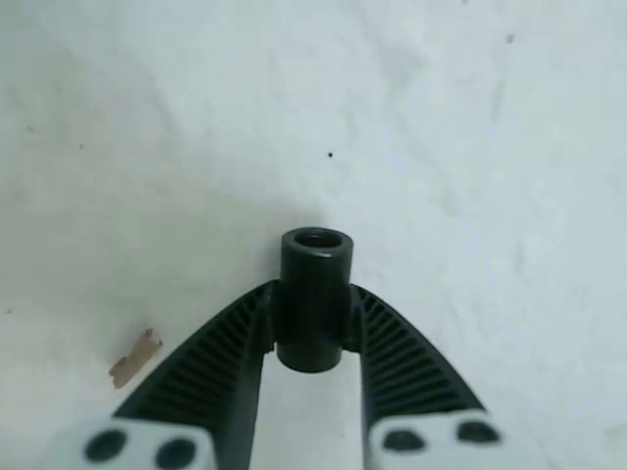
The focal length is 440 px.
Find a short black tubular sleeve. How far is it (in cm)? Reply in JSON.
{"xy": [315, 265], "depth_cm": 10.9}
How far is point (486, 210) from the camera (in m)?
0.124
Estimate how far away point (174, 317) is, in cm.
13.2
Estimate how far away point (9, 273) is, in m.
0.126
